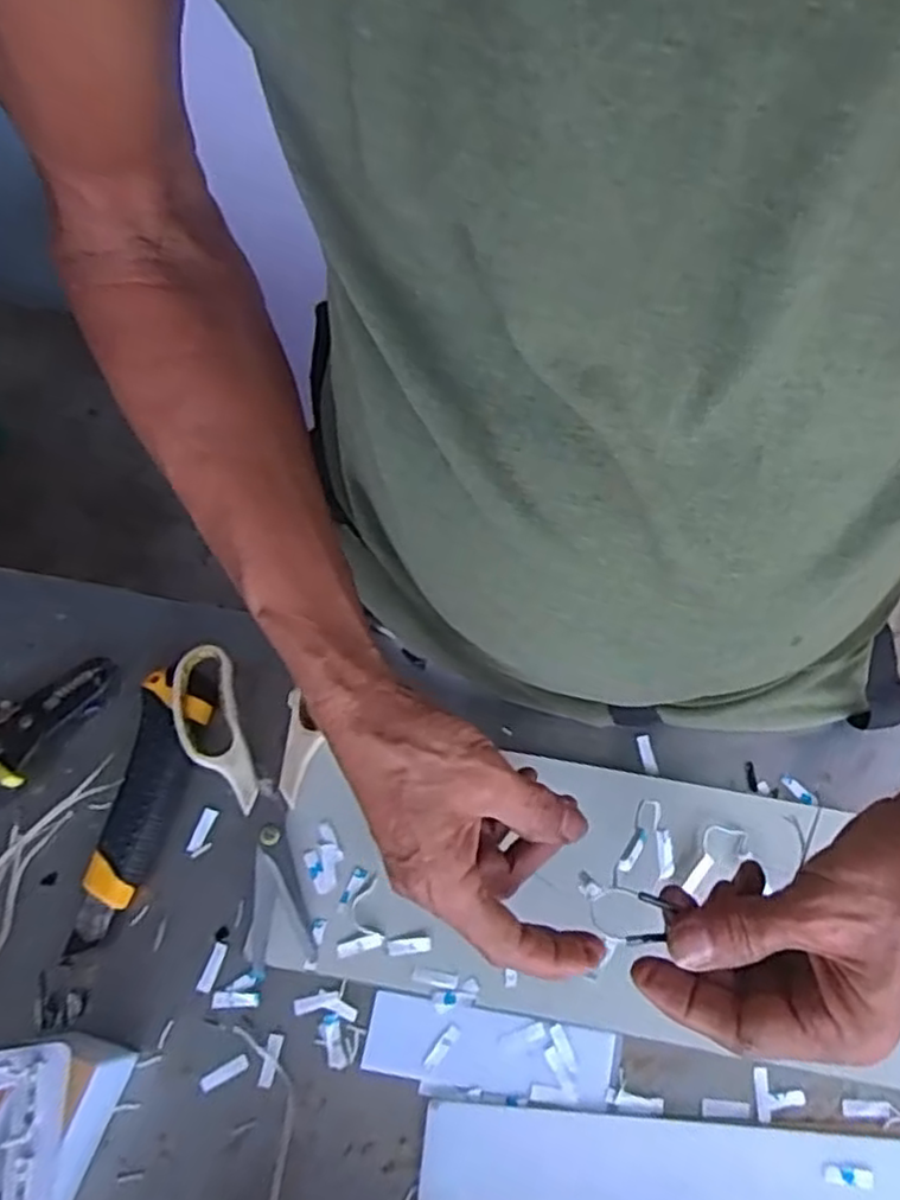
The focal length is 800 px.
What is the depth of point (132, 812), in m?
0.461
